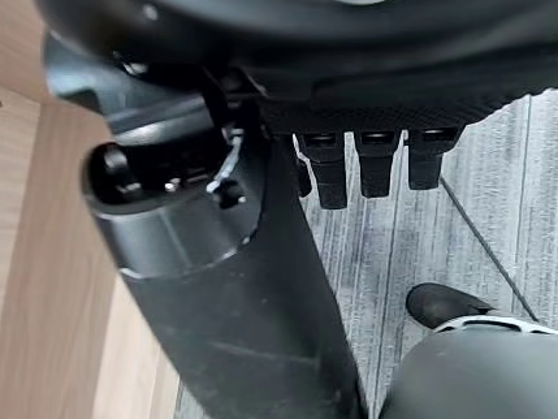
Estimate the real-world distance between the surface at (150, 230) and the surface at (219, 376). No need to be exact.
4 centimetres
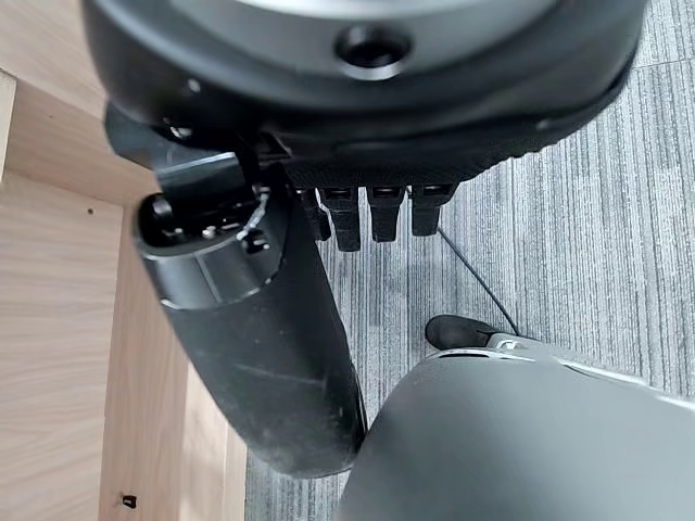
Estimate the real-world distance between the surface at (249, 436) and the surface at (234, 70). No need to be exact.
10 centimetres
